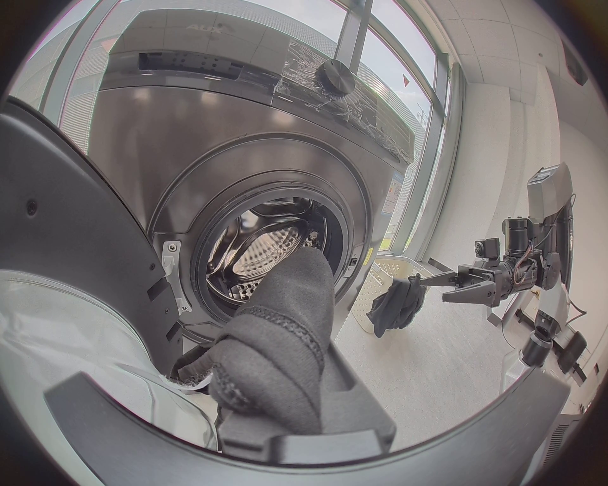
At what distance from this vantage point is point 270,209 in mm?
546

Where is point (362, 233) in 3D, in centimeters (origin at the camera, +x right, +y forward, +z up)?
(13.8, 37.8, 2.3)

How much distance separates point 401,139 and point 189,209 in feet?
1.40

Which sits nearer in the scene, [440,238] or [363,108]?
[363,108]

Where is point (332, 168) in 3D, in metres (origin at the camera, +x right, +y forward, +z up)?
(0.048, 0.257, 0.123)

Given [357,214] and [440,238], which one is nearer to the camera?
[357,214]

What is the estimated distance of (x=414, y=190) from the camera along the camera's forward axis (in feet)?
5.43

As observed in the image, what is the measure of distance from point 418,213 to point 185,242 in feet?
7.38

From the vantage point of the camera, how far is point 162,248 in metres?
0.17

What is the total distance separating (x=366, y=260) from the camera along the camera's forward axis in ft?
1.43

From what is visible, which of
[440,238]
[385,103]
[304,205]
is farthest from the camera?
[440,238]

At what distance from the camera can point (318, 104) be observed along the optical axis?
0.18 m

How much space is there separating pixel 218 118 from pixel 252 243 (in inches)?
17.72

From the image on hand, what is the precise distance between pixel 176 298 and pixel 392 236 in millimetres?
2157

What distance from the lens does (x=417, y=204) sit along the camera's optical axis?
171.4 centimetres

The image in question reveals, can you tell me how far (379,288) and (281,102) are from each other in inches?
29.29

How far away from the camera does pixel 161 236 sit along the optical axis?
16.7cm

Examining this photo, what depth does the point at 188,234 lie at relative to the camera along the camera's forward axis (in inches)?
7.44

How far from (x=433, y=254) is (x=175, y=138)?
2.58 metres

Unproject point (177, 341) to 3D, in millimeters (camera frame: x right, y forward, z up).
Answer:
(-177, 173, -138)

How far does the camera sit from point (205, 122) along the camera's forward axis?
5.38 inches

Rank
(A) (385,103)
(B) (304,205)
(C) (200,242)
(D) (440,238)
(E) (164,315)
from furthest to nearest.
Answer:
(D) (440,238), (B) (304,205), (A) (385,103), (C) (200,242), (E) (164,315)

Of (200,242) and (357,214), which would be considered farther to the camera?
(357,214)
